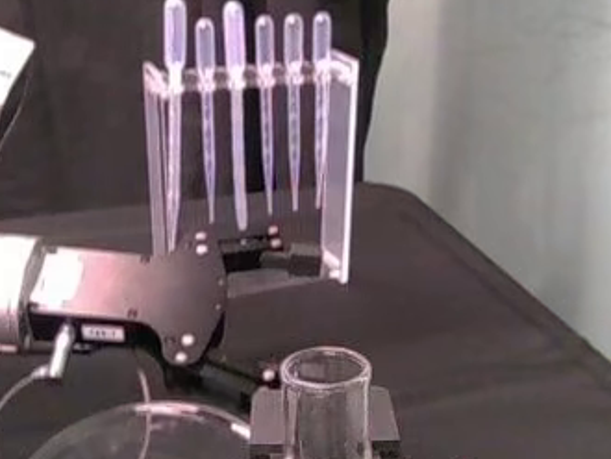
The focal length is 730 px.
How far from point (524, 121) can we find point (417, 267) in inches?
20.29

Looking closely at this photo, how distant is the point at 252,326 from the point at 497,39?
2.433 ft

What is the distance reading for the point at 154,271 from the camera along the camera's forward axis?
38.0 centimetres

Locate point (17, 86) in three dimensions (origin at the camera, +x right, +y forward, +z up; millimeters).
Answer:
(-116, 284, 58)

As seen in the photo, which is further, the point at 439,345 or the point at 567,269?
the point at 567,269

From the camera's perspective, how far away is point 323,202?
634mm

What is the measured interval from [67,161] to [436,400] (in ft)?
2.984

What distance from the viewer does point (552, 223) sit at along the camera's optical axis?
105.1 centimetres

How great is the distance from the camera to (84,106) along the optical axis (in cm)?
118.7

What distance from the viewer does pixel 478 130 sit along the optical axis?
3.969 ft

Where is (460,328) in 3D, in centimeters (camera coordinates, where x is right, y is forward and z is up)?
(11.7, 57.0, -7.4)

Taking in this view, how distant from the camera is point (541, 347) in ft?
1.811

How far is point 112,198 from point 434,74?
62.6 cm

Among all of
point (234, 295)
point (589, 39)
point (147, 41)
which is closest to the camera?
point (234, 295)

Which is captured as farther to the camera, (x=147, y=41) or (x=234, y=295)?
(x=147, y=41)

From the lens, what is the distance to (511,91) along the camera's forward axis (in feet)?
3.606

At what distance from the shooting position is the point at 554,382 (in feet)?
1.686

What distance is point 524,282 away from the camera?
1.144m

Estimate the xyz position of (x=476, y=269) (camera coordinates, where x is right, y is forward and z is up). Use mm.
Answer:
(150, 655, -34)

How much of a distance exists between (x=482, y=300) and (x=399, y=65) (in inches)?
37.93

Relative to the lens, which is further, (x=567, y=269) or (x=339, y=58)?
(x=567, y=269)

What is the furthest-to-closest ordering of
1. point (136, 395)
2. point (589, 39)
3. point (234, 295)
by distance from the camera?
point (589, 39) > point (234, 295) > point (136, 395)

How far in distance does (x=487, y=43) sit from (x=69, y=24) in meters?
0.668
